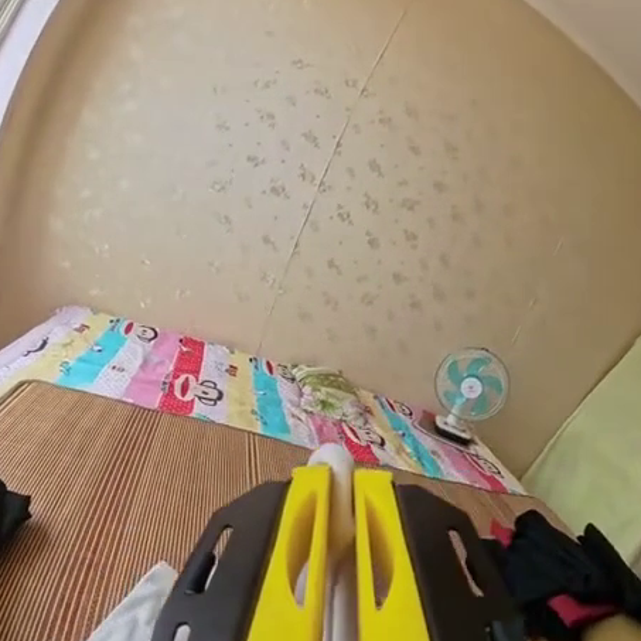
**ok so point x=375, y=296 and point x=375, y=447, which one is further away from the camera in this shot**
point x=375, y=296

**which one is more distant point x=429, y=423 or point x=115, y=469**
point x=429, y=423

**Quick check: how far is point x=619, y=218 from point x=85, y=326 (meters)? Number only.**
2.95

**Quick one: depth of point x=425, y=303 (meters)? Number only.**
2.08

**In this picture, how far from the camera is point x=85, y=326 (meters)? Number only.**
1.60

**For the log: distance between point x=115, y=469 and point x=429, y=423 (meters)? Number only.**
1.59

**What depth would a depth sensor at the camera report for point x=619, y=218 (meters)? Number only.**
2.14

